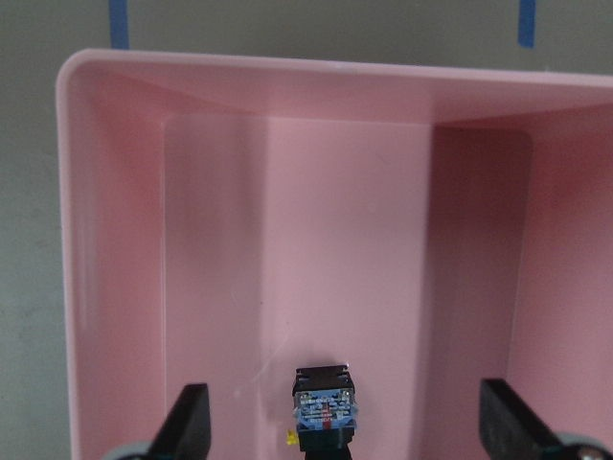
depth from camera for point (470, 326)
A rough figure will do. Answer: About 0.28 meters.
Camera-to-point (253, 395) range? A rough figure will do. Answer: Somewhere near 0.28 meters.
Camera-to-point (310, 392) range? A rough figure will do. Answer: 0.25 meters from the camera.
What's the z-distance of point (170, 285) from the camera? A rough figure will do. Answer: I'd estimate 0.27 meters.
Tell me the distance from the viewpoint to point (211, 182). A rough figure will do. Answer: Roughly 0.26 meters from the viewpoint.
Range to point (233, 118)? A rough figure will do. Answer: Depth: 0.26 meters.
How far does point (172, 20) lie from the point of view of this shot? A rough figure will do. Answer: Approximately 0.25 meters.
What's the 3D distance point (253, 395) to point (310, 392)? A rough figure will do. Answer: Best guess: 0.05 meters.
